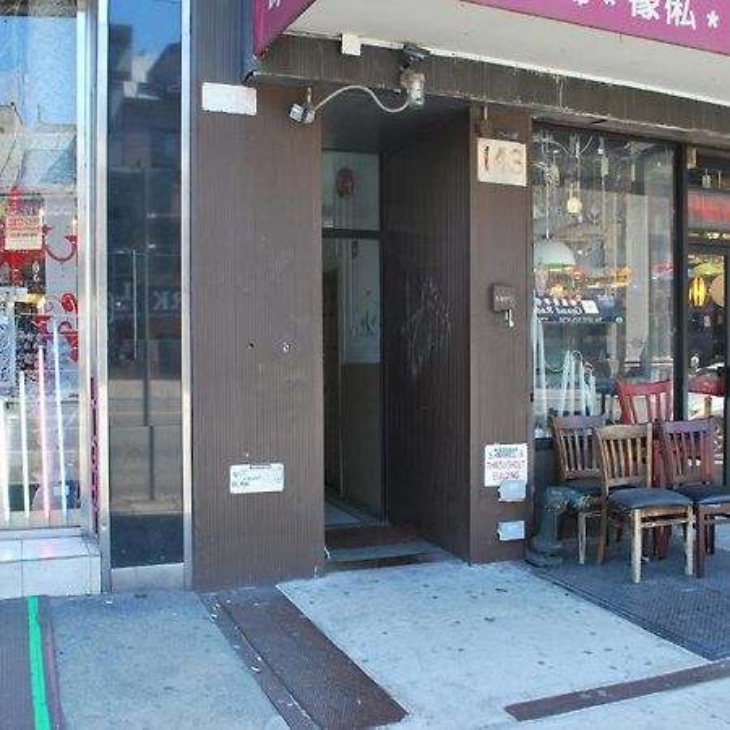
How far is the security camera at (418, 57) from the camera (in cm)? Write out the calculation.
Edges: (402, 55), (430, 55)
Real span ≈ 15.9 cm
Apparent span = 430 − 402 = 28 px
Focal length ≈ 880 px
Depth = focal length × real span ÷ apparent span = 880 × 15.9 ÷ 28 = 499.7 cm
